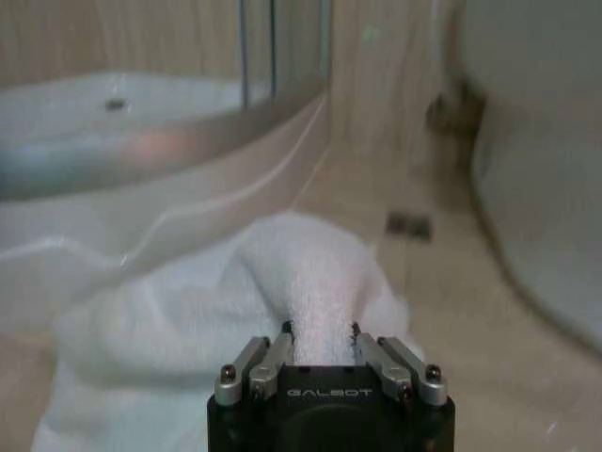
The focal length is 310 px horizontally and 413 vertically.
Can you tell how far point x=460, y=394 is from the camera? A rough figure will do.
38 centimetres.
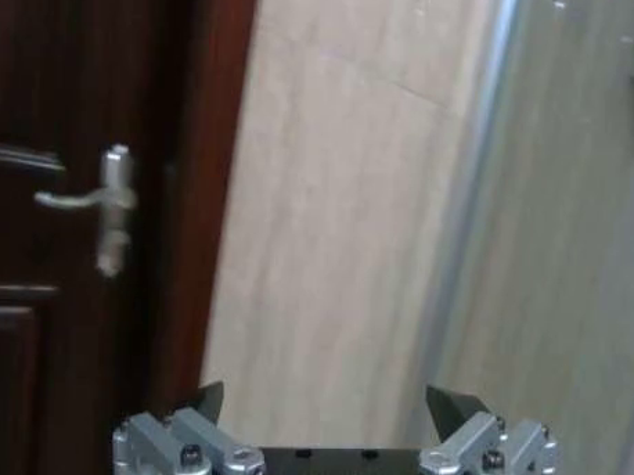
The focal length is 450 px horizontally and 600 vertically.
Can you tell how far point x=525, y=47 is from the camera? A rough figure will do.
94 centimetres.
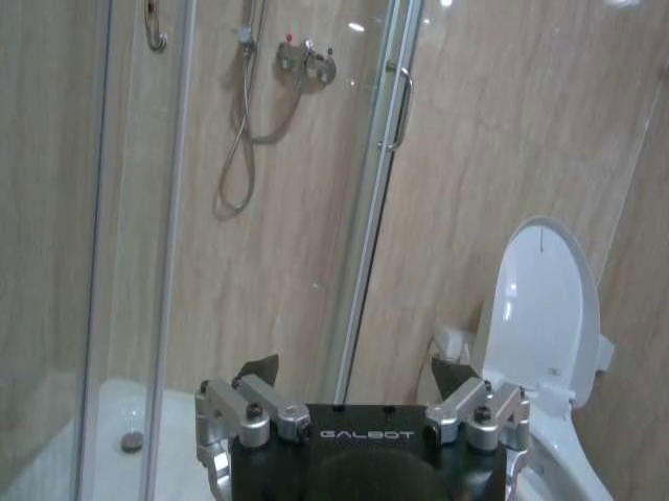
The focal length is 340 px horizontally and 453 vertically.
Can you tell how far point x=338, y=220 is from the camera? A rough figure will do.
132 centimetres.
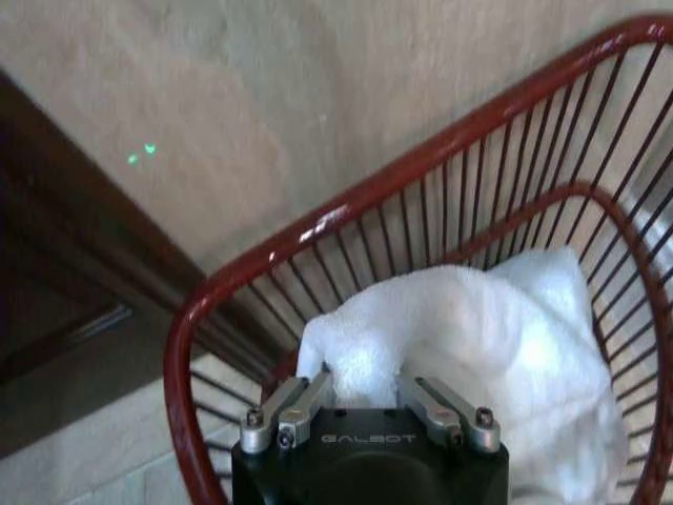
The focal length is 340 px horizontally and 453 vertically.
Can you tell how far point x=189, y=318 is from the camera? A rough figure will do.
25 centimetres.
